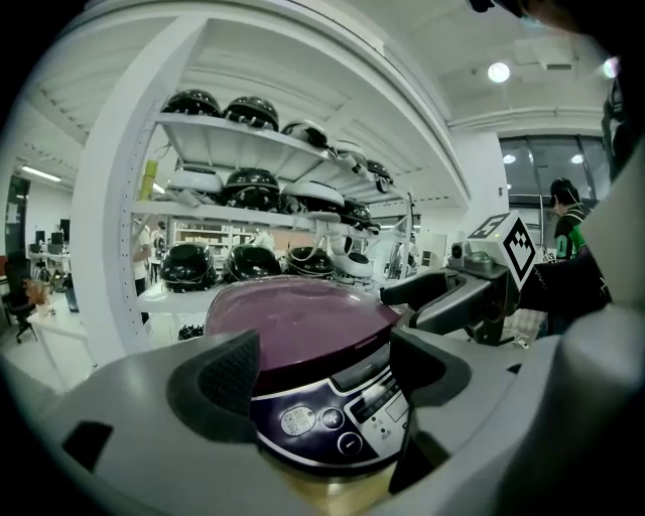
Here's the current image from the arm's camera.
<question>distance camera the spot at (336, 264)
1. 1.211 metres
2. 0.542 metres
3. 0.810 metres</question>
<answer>1. 1.211 metres</answer>
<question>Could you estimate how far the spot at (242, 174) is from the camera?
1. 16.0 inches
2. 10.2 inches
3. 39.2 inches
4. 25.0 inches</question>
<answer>4. 25.0 inches</answer>
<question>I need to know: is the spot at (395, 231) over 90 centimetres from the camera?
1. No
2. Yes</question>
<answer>2. Yes</answer>
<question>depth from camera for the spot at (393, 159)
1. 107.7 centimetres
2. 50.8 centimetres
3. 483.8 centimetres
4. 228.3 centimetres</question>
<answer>4. 228.3 centimetres</answer>
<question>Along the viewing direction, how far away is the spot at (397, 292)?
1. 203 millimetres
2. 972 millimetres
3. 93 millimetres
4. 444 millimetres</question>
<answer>1. 203 millimetres</answer>
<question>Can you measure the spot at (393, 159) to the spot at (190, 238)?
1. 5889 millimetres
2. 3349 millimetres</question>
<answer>1. 5889 millimetres</answer>
